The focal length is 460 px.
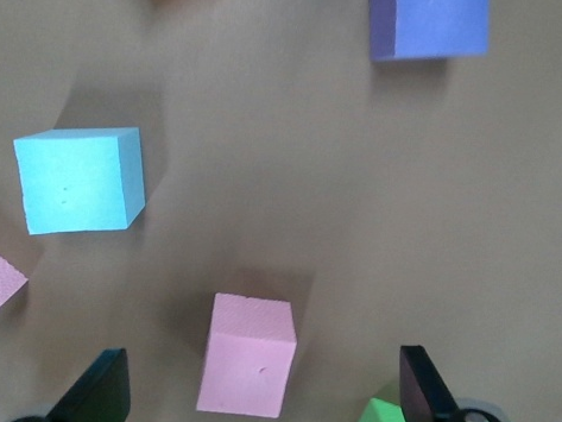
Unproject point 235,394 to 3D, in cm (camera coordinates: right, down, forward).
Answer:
(-3.1, 12.7, 32.6)

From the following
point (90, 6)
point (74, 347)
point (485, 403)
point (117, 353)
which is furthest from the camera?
point (485, 403)

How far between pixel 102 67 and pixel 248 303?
20.4 cm

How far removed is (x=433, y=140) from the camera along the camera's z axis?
352 millimetres

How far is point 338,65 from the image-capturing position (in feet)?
1.088

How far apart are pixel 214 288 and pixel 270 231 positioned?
0.065 metres

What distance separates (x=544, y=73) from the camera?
0.343 meters

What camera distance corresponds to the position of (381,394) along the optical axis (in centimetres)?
41.2

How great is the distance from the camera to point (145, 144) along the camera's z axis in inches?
13.28

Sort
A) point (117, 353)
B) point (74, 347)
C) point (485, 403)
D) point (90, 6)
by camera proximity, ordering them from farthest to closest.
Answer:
point (485, 403), point (74, 347), point (90, 6), point (117, 353)

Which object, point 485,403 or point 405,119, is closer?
point 405,119

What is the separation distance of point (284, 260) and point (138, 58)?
186 millimetres

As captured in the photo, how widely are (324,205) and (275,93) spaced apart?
0.308 feet

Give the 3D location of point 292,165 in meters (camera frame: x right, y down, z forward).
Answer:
(0.009, -0.035, 0.349)

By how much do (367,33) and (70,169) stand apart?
22.2 cm

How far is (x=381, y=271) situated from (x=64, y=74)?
0.927 feet

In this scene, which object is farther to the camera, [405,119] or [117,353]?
[405,119]

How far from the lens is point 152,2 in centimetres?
31.1

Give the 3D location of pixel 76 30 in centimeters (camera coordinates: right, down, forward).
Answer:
(-14.1, -12.4, 31.3)

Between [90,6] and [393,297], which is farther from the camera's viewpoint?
[393,297]

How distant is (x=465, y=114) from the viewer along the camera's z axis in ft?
1.143

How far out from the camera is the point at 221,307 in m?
0.350

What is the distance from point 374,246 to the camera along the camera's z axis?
1.223 ft
